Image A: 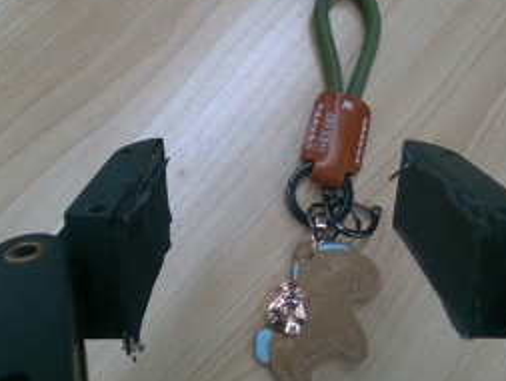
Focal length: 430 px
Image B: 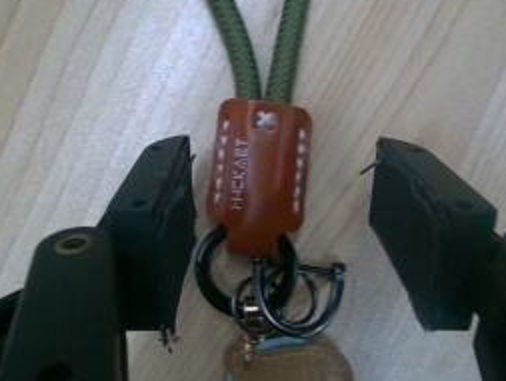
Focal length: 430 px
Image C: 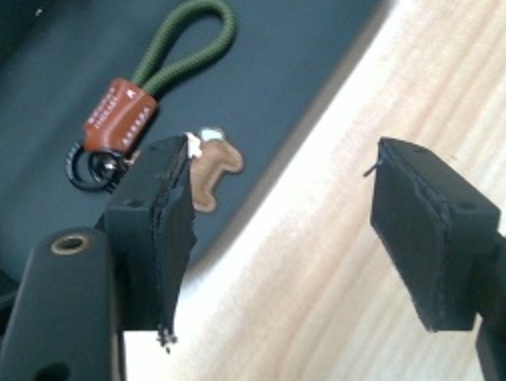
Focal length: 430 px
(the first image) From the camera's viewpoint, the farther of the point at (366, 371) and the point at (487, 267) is the point at (366, 371).
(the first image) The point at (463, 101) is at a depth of 8 in.
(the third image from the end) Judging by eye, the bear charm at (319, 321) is 7 in from the camera.
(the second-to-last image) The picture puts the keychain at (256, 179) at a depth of 4 in.
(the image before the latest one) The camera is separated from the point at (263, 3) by 5 in.
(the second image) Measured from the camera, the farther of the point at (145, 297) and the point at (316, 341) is the point at (316, 341).
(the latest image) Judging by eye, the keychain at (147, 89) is 9 in from the camera.
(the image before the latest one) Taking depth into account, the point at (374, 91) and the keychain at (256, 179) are 2 in apart.
